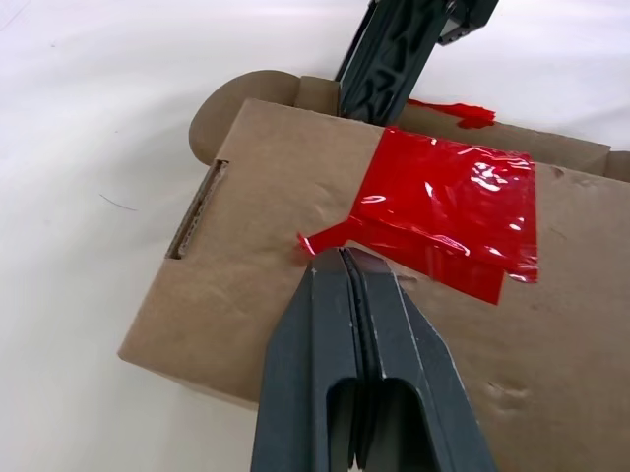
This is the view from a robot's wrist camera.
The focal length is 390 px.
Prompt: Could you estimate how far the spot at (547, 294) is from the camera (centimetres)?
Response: 9.8 centimetres

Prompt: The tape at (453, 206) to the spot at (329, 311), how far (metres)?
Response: 0.061 metres

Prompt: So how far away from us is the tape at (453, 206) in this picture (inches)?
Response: 4.4 inches

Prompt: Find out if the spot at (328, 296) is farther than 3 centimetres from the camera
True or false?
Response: True

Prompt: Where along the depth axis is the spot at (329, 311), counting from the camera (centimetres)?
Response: 6.7 centimetres

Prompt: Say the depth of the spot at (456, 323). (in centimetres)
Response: 9.5 centimetres

